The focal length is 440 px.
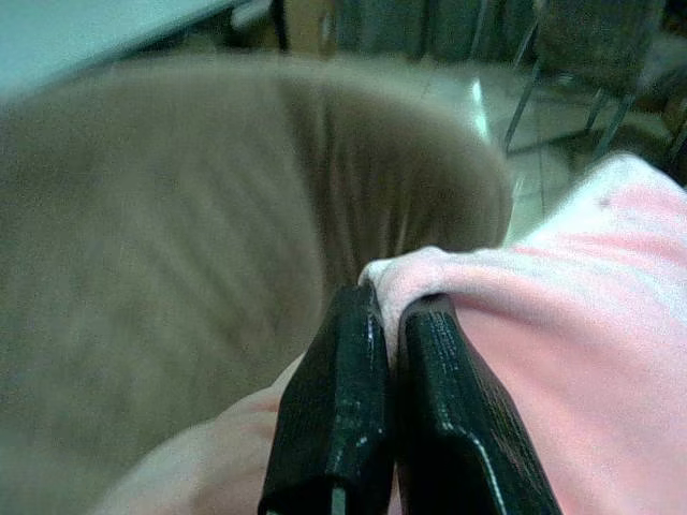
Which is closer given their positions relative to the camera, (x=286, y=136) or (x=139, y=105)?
(x=139, y=105)

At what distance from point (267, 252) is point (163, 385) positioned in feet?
0.604

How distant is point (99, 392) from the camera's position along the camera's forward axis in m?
0.335

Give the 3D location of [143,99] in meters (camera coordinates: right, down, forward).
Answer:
(-0.201, -0.159, 0.434)

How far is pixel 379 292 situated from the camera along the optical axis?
8.5cm

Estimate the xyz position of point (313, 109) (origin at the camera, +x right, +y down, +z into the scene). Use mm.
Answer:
(-40, -182, 534)

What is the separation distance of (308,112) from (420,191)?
0.569 ft

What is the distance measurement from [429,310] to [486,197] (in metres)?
0.547

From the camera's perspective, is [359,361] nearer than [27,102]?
Yes

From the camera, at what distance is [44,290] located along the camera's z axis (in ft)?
1.048

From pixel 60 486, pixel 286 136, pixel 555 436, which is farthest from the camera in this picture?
pixel 286 136

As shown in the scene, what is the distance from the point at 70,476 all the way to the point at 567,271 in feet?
1.091

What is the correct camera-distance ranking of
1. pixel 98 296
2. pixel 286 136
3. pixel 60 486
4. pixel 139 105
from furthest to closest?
pixel 286 136
pixel 139 105
pixel 98 296
pixel 60 486

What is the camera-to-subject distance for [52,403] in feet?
0.998

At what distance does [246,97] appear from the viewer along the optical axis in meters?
0.500

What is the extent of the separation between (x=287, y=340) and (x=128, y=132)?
0.951 ft

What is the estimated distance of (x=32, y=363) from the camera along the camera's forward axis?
0.987 ft

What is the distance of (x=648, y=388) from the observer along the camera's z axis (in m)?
0.098

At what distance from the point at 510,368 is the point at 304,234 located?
18.30 inches

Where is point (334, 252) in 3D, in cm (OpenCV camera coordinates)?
(-1.6, -0.9, 59.0)

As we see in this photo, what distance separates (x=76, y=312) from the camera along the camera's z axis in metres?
0.334

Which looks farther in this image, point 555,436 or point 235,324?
point 235,324

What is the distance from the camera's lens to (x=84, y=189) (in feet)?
1.198
